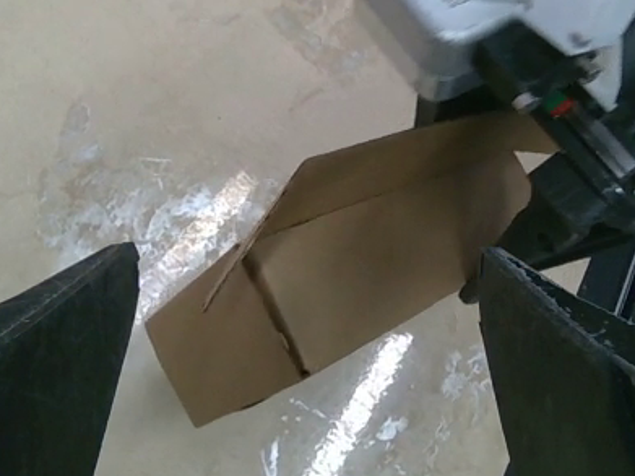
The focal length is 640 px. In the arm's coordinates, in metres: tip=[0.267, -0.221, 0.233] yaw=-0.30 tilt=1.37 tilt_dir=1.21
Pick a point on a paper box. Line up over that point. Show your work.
Paper box: pixel (379, 229)
Where the gripper would land: (242, 342)
Offset right in the picture ≈ 0.049 m
Offset up in the picture ≈ 0.045 m
Picture right, in the arm's axes = (cos(yaw), sin(yaw)) = (cos(-0.30), sin(-0.30)) = (0.955, -0.296)
Picture up, in the arm's axes = (-sin(yaw), cos(yaw)) = (0.296, 0.955)
Move = offset right · picture right + offset up · picture up = 0.049 · (0.955, -0.296) + 0.045 · (0.296, 0.955) = (0.060, 0.028) m
Target = tip + move = (0.267, -0.221) + (0.060, 0.028) = (0.327, -0.193) m
Length of the move = √(0.060² + 0.028²) = 0.066 m
Lined up before the move (within 0.02 m)? 0.066 ≥ 0.02, so no
